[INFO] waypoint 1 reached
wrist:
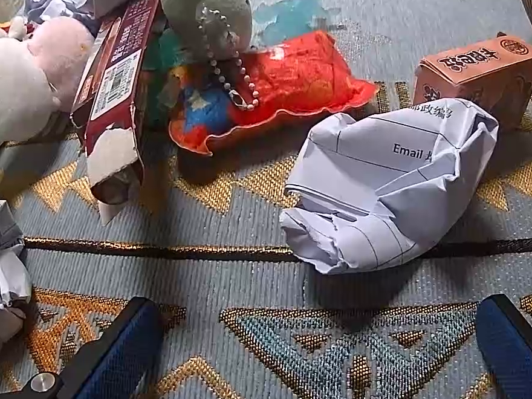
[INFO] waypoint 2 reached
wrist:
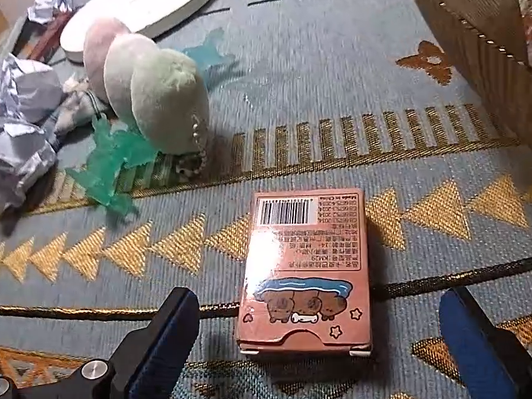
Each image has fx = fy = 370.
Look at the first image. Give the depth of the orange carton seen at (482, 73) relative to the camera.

4.4in

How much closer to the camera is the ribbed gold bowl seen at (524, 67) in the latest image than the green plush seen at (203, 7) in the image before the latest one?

1.4in

